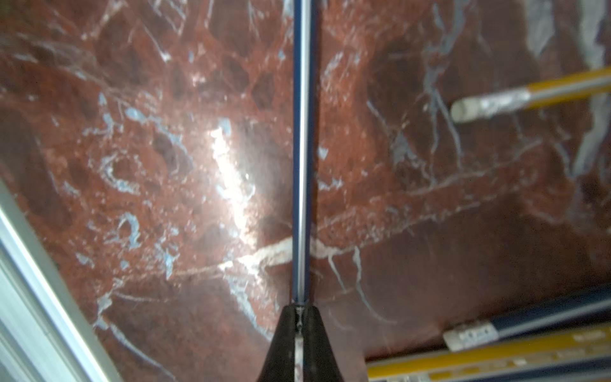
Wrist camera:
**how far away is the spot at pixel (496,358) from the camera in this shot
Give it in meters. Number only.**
0.097

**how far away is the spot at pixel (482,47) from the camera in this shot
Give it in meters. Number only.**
0.070

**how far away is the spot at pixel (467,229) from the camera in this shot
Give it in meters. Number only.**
0.087

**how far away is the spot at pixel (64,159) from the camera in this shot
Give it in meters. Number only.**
0.089

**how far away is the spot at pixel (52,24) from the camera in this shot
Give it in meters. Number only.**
0.076

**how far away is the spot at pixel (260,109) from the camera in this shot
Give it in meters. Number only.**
0.079

